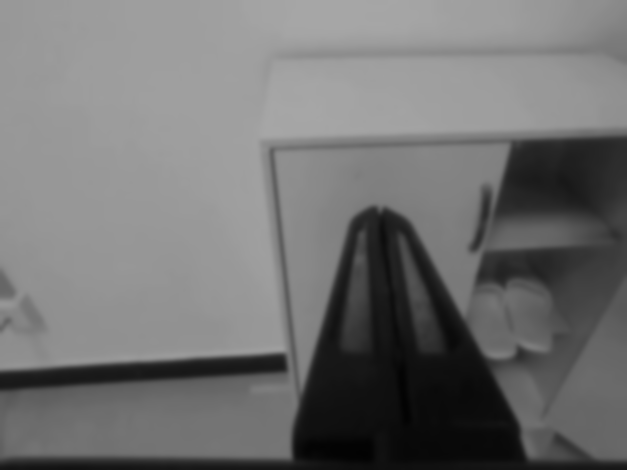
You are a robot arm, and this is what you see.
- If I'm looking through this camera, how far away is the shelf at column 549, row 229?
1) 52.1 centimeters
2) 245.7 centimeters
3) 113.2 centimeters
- 1
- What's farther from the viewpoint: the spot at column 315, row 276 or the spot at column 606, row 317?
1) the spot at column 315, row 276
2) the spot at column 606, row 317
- 2
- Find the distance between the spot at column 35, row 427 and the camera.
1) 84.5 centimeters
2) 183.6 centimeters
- 1
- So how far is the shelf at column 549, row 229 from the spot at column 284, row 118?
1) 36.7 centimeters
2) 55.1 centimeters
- 1
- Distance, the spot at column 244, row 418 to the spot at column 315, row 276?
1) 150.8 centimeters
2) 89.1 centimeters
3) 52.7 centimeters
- 3
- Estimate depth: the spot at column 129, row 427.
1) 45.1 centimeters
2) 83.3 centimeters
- 2
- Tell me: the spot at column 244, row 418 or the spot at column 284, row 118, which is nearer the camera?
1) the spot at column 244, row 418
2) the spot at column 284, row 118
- 2
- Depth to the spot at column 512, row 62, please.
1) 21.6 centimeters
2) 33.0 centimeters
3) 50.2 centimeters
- 3
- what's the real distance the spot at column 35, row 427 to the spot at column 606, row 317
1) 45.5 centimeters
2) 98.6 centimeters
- 2
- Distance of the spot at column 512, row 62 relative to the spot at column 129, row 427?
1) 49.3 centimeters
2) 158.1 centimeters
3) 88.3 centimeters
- 3
